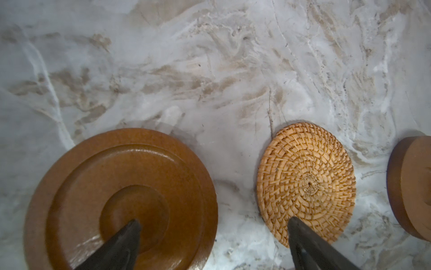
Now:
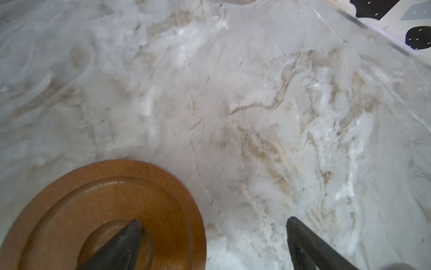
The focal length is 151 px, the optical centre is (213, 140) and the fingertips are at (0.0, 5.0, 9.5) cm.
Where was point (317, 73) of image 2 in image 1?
out of view
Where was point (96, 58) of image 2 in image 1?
out of view
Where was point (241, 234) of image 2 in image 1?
[306, 73]
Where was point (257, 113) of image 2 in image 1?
out of view
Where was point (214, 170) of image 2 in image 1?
[288, 22]
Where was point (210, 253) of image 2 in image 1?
[286, 79]
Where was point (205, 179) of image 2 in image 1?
[282, 27]
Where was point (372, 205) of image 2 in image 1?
[401, 83]
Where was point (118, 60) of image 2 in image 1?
out of view
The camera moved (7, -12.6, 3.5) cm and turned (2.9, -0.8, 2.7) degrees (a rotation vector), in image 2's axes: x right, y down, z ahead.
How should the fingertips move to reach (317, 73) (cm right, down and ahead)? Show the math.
Match in image 1: out of view, so can't triangulate
Estimated depth ≈ 15.9 cm
Right of the camera ≈ 11.0 cm
Down from the camera ≈ -6.6 cm
From the fingertips = (right, down, depth) - fingertips = (11.0, -6.6, 15.9) - (0.0, 5.0, 9.5) = (11.0, -11.6, 6.4) cm
Between the fingers? no
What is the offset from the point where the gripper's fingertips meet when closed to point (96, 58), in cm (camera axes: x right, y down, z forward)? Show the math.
Match in image 1: out of view, so can't triangulate
Estimated depth ≈ 11.1 cm
Right of the camera ≈ -8.6 cm
Down from the camera ≈ -5.6 cm
From the fingertips = (right, down, depth) - fingertips = (-8.6, -5.6, 11.1) - (0.0, 5.0, 9.5) = (-8.6, -10.6, 1.6) cm
Between the fingers? no
